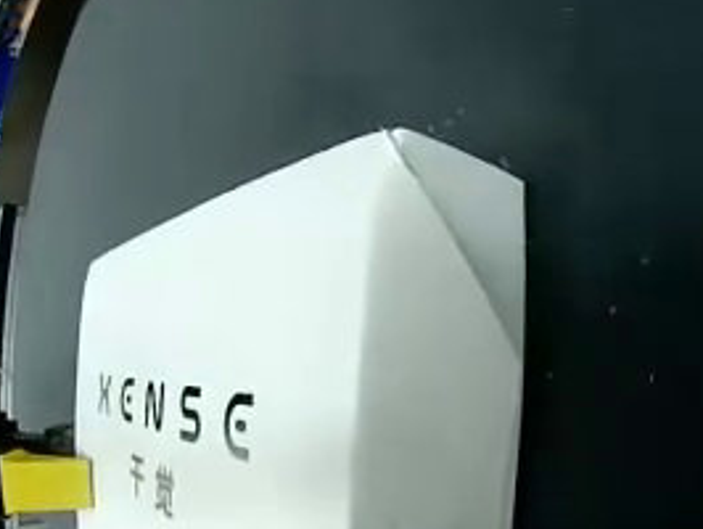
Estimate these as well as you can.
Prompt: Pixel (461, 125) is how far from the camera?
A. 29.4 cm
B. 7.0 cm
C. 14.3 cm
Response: C.

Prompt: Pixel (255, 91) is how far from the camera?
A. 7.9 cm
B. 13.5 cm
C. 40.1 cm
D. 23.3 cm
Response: D.

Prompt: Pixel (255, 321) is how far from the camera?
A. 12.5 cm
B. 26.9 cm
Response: A.

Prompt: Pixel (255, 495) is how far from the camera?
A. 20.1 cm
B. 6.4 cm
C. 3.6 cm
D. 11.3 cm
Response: D.

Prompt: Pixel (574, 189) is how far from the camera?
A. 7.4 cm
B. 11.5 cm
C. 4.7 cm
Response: B.

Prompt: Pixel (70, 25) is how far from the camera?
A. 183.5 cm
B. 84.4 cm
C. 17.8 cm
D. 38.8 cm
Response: A.

